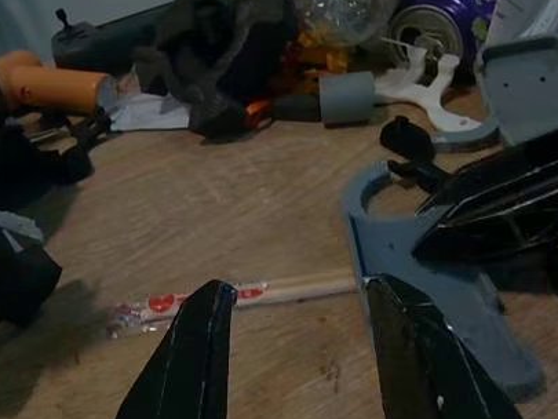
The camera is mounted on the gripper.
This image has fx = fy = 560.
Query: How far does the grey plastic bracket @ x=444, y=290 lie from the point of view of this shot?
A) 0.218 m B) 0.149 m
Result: A)
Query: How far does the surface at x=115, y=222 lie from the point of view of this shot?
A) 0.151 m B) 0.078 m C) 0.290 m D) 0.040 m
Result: C)
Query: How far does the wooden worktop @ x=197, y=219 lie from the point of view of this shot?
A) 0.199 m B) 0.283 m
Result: B)
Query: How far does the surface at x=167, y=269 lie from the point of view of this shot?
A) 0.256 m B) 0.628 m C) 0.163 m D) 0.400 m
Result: A)
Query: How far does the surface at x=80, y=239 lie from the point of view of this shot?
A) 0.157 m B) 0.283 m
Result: B)
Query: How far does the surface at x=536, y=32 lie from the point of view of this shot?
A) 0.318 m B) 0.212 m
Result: A)
